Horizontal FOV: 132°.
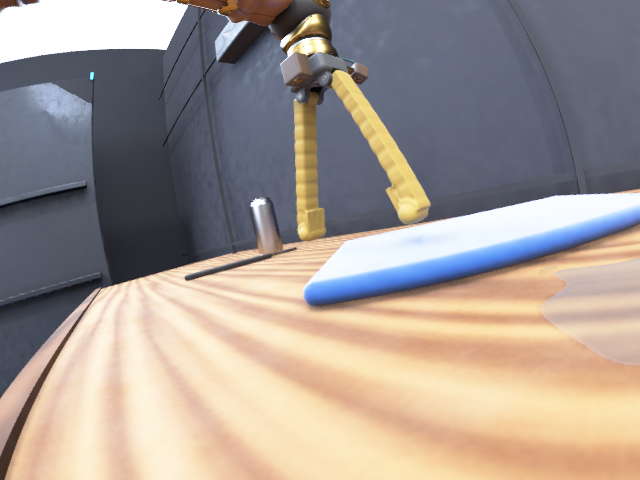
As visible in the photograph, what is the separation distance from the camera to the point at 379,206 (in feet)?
2.572

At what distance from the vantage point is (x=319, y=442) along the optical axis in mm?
67

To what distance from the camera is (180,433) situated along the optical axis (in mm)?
75

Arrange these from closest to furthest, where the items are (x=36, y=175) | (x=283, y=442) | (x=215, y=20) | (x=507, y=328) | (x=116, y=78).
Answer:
(x=283, y=442)
(x=507, y=328)
(x=36, y=175)
(x=215, y=20)
(x=116, y=78)

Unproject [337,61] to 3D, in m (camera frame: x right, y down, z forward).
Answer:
(0.022, -0.225, 0.300)

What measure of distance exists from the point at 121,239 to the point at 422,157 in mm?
2302

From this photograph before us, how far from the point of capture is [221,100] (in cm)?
131.8

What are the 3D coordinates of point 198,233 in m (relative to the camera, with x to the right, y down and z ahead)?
(-0.893, -0.048, 1.908)

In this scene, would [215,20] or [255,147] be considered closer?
[255,147]

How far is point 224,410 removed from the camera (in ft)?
0.296

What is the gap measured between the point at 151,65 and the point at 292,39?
9.552 ft

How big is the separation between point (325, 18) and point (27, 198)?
161.9 cm

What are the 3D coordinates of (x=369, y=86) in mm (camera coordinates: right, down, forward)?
(143, -442, 708)

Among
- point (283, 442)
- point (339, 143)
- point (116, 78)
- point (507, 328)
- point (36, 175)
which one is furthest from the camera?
point (116, 78)

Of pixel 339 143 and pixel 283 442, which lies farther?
pixel 339 143

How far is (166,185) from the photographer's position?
222.3 cm

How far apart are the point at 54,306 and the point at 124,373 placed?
1.530 meters

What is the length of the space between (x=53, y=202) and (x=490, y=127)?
187.6 cm

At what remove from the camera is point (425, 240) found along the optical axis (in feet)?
0.881

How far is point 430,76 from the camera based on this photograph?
1.892 ft

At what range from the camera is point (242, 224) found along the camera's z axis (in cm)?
138.1

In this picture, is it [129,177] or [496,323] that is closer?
[496,323]

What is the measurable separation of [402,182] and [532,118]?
0.461 meters
